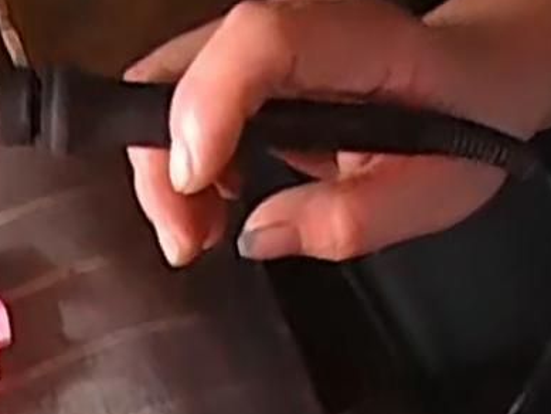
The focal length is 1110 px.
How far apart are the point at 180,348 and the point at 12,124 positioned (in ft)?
0.307

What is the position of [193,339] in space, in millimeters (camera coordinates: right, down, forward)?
(-25, 41, 340)

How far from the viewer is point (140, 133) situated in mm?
282

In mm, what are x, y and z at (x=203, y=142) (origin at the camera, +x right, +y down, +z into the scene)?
(-17, -15, 269)

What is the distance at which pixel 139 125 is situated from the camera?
282 mm

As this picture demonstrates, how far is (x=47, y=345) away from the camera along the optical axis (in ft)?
1.063

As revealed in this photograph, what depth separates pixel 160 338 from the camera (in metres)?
0.333

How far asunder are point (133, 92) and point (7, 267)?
83mm

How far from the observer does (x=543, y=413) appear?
0.569 meters

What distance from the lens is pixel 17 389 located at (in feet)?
1.052

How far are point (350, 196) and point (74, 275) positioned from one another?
0.301 feet

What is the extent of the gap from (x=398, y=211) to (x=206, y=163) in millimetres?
62

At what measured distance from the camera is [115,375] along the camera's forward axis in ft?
1.057

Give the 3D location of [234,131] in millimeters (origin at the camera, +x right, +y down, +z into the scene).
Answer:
(-10, -18, 270)

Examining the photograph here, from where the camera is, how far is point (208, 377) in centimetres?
33.5

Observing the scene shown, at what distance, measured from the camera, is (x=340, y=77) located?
0.933 ft

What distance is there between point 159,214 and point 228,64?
55 mm

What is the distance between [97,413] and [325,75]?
11.7 cm
